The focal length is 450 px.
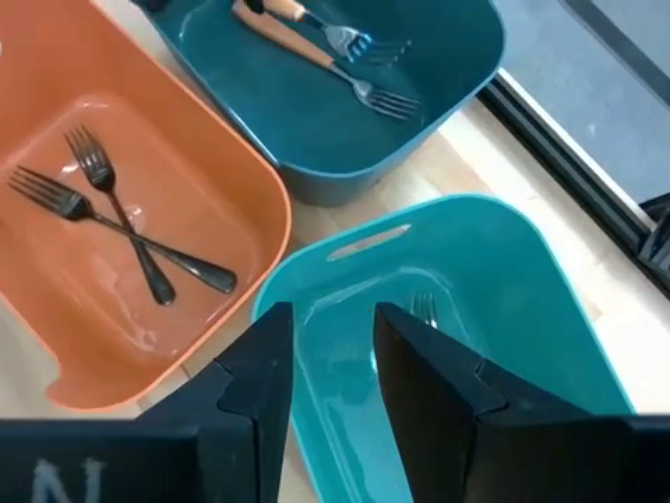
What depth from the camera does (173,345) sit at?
0.36 m

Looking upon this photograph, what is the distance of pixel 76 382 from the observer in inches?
10.50

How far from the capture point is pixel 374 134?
415 millimetres

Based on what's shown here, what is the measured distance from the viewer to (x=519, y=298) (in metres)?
0.33

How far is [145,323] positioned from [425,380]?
33.2cm

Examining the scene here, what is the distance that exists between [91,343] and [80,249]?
0.276 feet

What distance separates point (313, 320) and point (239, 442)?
13.01 inches

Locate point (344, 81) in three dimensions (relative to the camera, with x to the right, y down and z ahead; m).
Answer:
(0.008, -0.158, 0.426)

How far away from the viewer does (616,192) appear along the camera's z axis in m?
0.42

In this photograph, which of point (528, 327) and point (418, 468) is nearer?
point (418, 468)

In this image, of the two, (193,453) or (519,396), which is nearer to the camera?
(193,453)

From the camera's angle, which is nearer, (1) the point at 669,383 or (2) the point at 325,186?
(2) the point at 325,186

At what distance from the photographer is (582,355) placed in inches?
11.38

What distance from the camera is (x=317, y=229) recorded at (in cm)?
39.9

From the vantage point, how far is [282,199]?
0.28 m

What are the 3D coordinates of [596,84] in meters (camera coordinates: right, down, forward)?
(0.799, -0.511, 1.445)

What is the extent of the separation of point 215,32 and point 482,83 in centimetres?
26.0

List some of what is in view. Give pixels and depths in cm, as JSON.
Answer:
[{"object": "green bin", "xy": [526, 302], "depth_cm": 32.0}]
